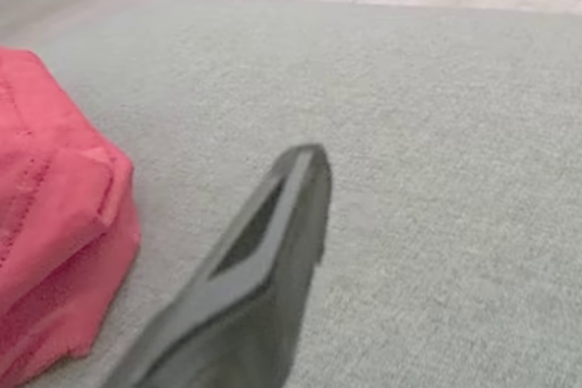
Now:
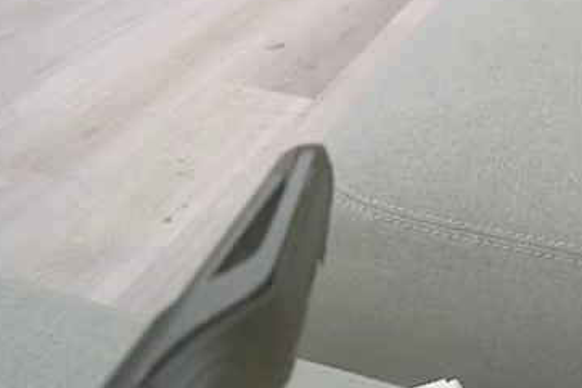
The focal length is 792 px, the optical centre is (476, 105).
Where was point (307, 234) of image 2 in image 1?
on the gripper
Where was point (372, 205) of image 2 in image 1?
out of view
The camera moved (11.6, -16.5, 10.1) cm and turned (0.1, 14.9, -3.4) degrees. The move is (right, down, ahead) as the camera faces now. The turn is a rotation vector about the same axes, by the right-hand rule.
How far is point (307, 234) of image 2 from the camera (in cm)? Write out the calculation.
In image 1: it moves with the camera, so can't triangulate
Depth ≈ 9.9 cm
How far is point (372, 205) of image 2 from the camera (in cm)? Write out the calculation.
In image 1: out of view, so can't triangulate
Depth ≈ 50.7 cm
